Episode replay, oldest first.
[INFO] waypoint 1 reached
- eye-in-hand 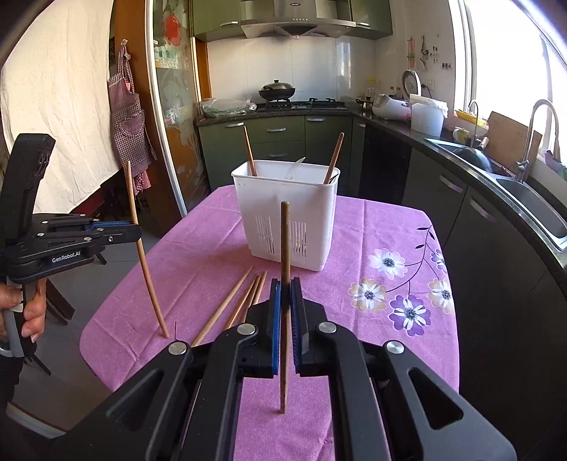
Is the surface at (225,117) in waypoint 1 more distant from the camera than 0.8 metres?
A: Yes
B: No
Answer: A
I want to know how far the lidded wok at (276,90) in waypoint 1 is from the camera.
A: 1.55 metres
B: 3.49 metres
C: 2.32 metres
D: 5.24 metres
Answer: A
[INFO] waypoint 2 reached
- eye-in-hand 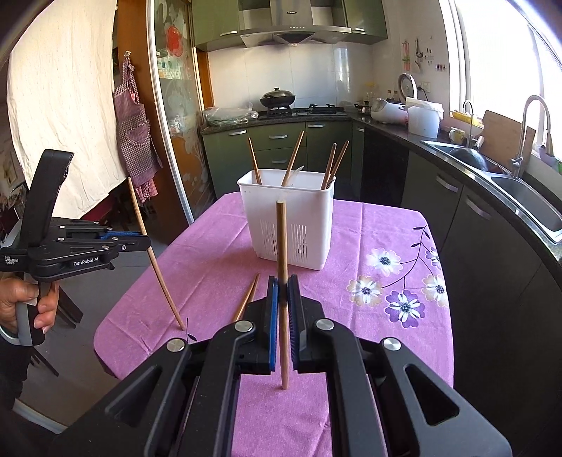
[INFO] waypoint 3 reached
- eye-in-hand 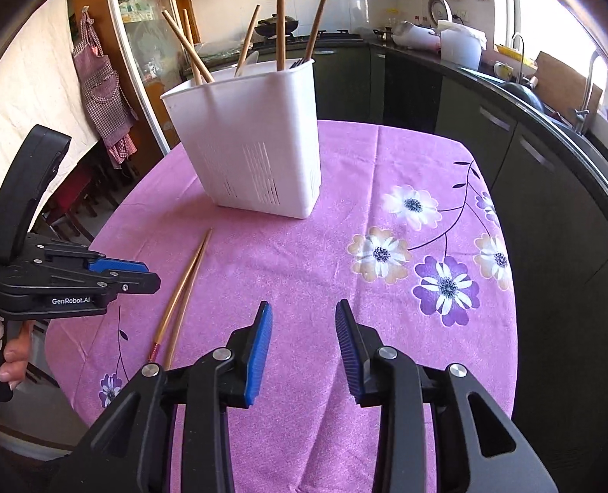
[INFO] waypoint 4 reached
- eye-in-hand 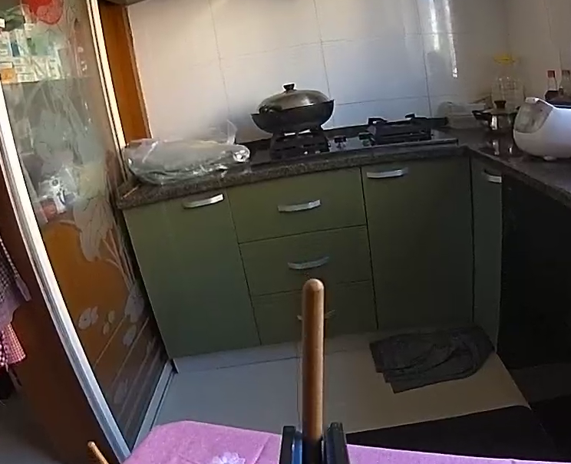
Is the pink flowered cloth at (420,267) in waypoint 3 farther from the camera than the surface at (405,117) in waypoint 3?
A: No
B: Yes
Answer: A
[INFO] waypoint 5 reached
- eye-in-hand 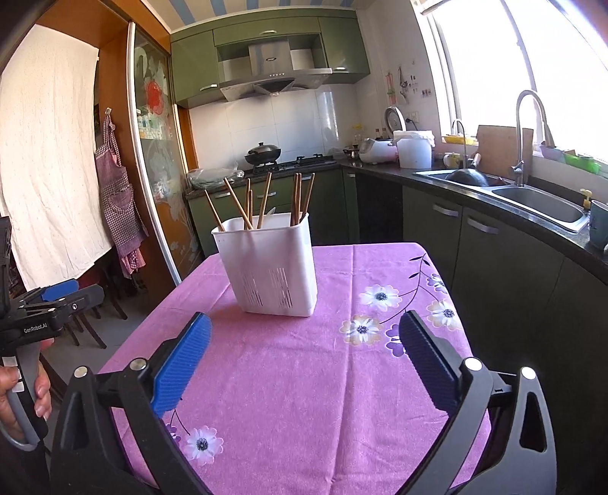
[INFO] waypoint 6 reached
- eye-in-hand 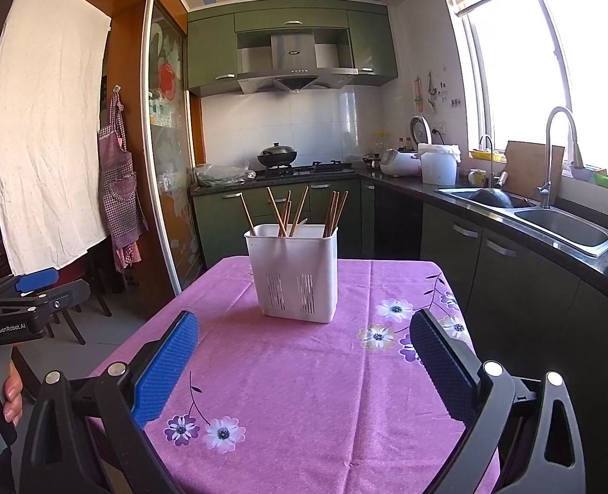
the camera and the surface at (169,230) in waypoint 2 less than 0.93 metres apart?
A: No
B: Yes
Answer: A
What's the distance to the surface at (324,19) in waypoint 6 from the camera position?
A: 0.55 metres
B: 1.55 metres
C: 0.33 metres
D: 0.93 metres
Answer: B
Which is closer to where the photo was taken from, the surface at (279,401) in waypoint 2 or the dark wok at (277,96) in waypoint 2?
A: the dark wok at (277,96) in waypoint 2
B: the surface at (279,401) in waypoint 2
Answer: B
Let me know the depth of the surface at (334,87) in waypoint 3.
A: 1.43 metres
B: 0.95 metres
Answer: A
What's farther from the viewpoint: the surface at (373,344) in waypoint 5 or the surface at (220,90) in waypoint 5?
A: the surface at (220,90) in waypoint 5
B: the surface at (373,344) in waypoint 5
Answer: A
